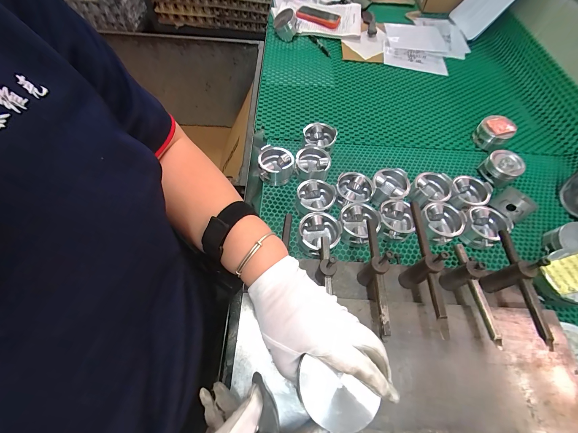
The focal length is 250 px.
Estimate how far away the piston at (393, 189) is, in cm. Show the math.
Edges: (373, 183), (410, 183)
True size ≈ 8.2 cm
Size in the image = 410 - 373 = 37 px
Depth = focal length × true size / size in the image = 250 × 8.2 / 37 = 55.4 cm
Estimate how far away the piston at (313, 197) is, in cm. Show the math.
Edges: (295, 196), (336, 196)
True size ≈ 8.5 cm
Size in the image = 336 - 295 = 41 px
Depth = focal length × true size / size in the image = 250 × 8.5 / 41 = 51.8 cm
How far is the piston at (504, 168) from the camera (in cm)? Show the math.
Edges: (488, 182), (517, 154)
True size ≈ 9.8 cm
Size in the image = √((517 - 488)² + (182 - 154)²) = 40 px
Depth = focal length × true size / size in the image = 250 × 9.8 / 40 = 61.2 cm
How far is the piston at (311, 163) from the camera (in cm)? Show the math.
Edges: (295, 163), (331, 163)
True size ≈ 8.2 cm
Size in the image = 331 - 295 = 36 px
Depth = focal length × true size / size in the image = 250 × 8.2 / 36 = 56.9 cm
